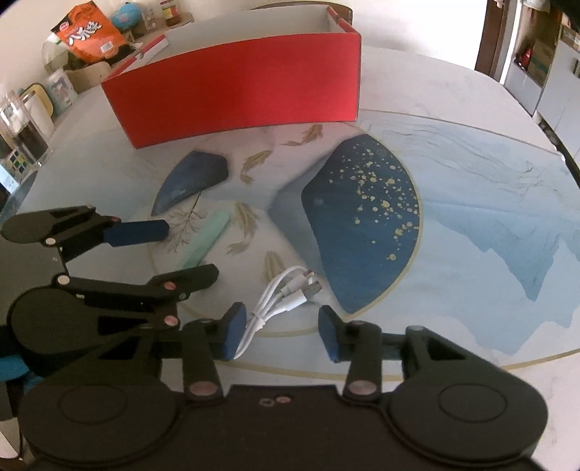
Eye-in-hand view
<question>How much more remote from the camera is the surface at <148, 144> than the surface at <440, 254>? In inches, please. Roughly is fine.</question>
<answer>4</answer>
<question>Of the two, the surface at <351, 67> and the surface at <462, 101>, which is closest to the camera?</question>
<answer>surface at <351, 67></answer>
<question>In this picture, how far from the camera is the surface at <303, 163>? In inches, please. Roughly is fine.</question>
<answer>9</answer>
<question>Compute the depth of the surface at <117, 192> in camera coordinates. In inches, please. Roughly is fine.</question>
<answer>10</answer>
